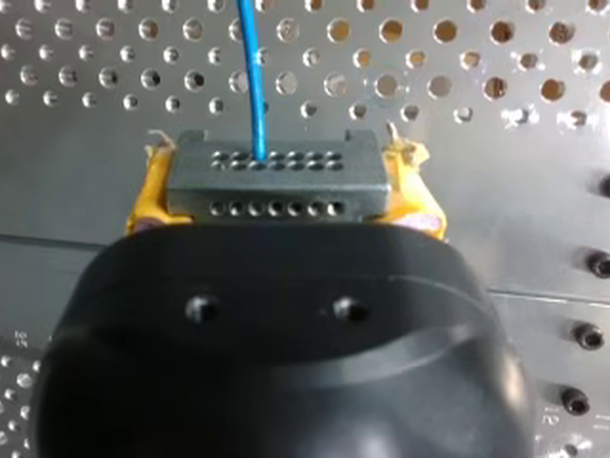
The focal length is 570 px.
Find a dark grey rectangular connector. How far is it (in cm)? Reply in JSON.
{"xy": [321, 180], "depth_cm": 12.3}
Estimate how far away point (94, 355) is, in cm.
7.5
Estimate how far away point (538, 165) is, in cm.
22.0
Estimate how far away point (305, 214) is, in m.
0.13
